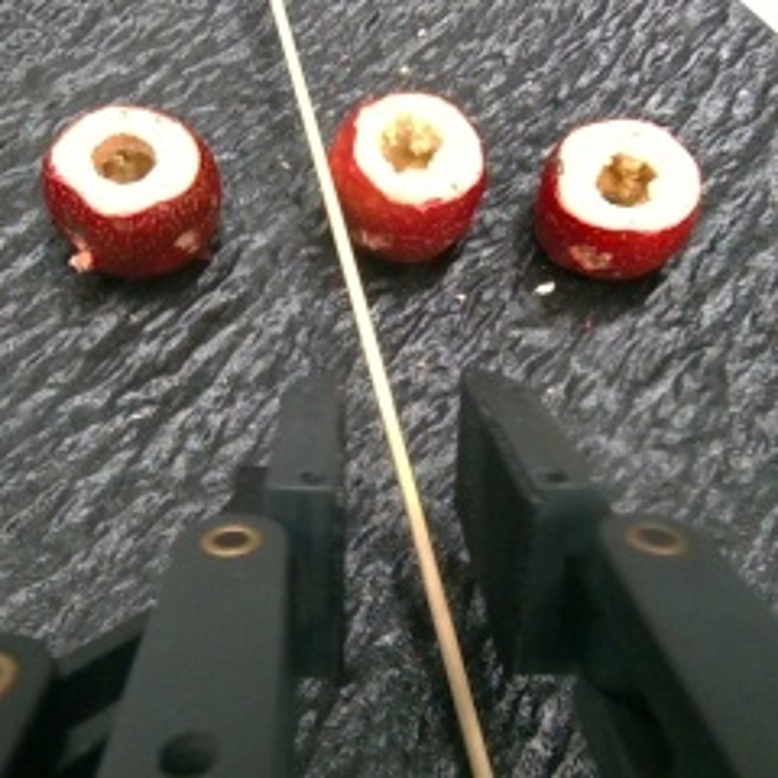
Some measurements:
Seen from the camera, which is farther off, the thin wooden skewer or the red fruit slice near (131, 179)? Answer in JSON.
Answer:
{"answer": "red fruit slice"}
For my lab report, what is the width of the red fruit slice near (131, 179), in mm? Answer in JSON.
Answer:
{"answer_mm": 30}
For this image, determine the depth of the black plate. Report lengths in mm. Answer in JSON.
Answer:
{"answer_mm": 117}
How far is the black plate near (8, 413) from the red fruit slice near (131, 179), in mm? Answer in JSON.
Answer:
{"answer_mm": 46}
